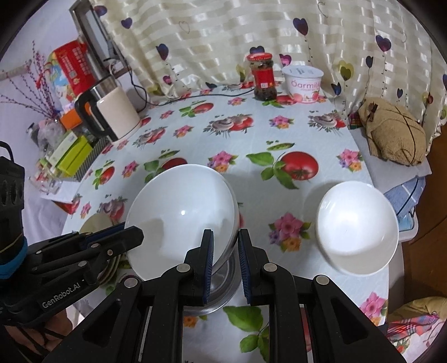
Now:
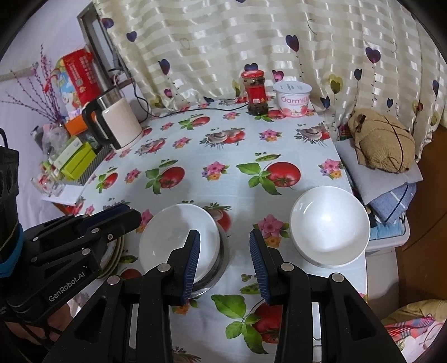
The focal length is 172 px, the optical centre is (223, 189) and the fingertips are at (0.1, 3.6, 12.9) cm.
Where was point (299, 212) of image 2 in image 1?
[324, 211]
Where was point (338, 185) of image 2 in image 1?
[359, 178]
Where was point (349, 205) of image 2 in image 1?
[376, 202]
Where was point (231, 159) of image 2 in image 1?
[240, 148]
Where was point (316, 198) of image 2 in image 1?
[341, 195]
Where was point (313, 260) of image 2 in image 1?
[337, 265]
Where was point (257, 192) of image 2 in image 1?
[271, 186]
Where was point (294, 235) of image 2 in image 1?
[320, 237]
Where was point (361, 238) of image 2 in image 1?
[389, 240]
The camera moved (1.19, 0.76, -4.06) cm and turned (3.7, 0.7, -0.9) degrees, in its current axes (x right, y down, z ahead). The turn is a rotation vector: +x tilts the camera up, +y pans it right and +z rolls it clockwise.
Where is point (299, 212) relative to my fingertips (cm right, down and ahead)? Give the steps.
In image 1: (324, 211)
Lens distortion: too large to triangulate
Estimated depth ≈ 20.1 cm
Right of the camera ≈ 9.6 cm
Down from the camera ≈ 2.8 cm
From the fingertips = (right, down, depth) - fingertips = (9.6, 2.8, 20.1) - (0.1, 3.6, 12.9) = (9.5, -0.8, 7.2) cm
Between the fingers? no
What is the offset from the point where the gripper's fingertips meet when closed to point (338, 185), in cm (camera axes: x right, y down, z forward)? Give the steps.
In image 1: (359, 178)
Lens distortion: too large to triangulate
Estimated depth ≈ 26.3 cm
Right of the camera ≈ 21.1 cm
Down from the camera ≈ -0.8 cm
From the fingertips = (right, down, depth) - fingertips = (21.1, -0.8, 26.3) - (0.1, 3.6, 12.9) = (21.0, -4.4, 13.4) cm
Between the fingers? no
